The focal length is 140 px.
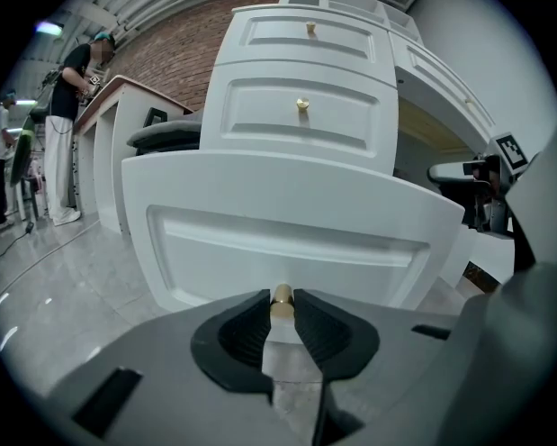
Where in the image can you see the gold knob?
(282,300)

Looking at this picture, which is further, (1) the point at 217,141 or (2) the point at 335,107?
(1) the point at 217,141

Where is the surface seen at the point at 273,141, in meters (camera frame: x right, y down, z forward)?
(-0.010, -0.141, 0.216)

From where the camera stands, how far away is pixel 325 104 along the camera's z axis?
18.6cm

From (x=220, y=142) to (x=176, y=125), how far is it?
254mm

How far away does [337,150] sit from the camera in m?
0.209

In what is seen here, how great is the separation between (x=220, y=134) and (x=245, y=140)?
0.051 m

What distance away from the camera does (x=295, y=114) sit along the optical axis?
7.78 inches

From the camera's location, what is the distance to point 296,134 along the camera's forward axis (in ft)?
0.690

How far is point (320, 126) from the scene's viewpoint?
0.656 ft

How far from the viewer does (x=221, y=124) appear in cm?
21.3

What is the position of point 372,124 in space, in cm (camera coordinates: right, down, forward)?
(17.0, -17.9, 18.5)

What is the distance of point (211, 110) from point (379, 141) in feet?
1.053

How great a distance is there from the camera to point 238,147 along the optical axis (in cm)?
22.3

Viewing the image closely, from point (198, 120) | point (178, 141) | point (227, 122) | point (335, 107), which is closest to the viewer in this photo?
point (335, 107)

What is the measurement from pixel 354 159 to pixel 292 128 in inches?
4.81

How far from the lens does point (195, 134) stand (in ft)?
1.173

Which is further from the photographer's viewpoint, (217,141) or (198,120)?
(198,120)
